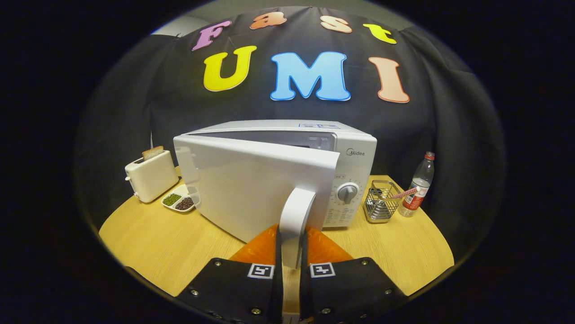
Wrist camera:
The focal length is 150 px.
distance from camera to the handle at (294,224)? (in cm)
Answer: It's about 11.2 cm away.
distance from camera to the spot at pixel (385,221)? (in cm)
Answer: It's about 30.9 cm away.
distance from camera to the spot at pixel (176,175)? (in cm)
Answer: It's about 49.6 cm away.
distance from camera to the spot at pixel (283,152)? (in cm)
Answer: It's about 12.6 cm away.
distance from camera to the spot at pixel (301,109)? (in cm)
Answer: It's about 59.1 cm away.
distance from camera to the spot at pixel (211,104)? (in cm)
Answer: It's about 59.4 cm away.
